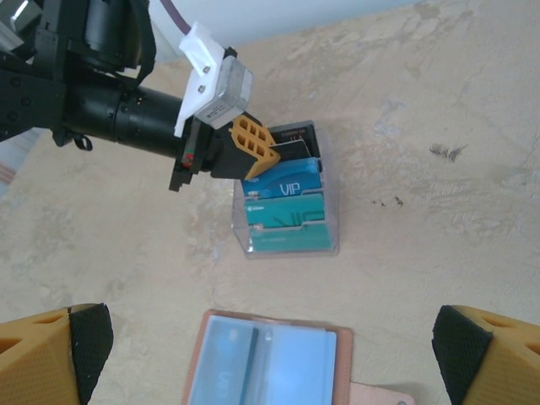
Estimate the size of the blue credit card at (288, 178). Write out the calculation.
Real span: about 8.3 cm
Opposite edges: (242, 185), (319, 174)
Span in pixels = sqrt((319 - 242)^2 + (185 - 174)^2) = 78 px
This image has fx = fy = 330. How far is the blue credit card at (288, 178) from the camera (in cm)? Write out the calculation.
Depth = focal length * real span / span in pixels = 330 * 8.3 / 78 = 35.1 cm
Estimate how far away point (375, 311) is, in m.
0.303
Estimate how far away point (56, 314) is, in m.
0.084
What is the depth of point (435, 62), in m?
0.415
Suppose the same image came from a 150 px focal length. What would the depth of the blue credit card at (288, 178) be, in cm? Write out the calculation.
Depth = focal length * real span / span in pixels = 150 * 8.3 / 78 = 16.0 cm
